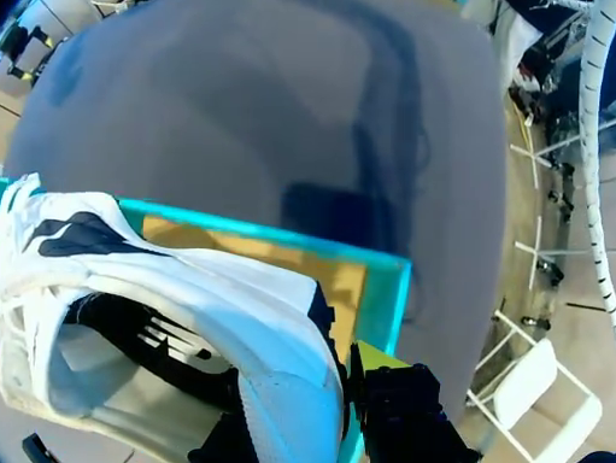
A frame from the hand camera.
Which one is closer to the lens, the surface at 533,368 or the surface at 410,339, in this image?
Looks like the surface at 410,339.
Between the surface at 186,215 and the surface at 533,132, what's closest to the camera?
The surface at 186,215 is closest.
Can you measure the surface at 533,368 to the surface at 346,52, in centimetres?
I get 130.3 centimetres.
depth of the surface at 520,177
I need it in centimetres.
113.7 centimetres, roughly.
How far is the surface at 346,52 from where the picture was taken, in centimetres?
I'd say 38.2 centimetres.
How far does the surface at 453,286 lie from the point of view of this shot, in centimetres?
Looks like 34.3 centimetres.
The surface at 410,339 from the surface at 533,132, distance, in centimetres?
Around 186.5 centimetres, point to point.
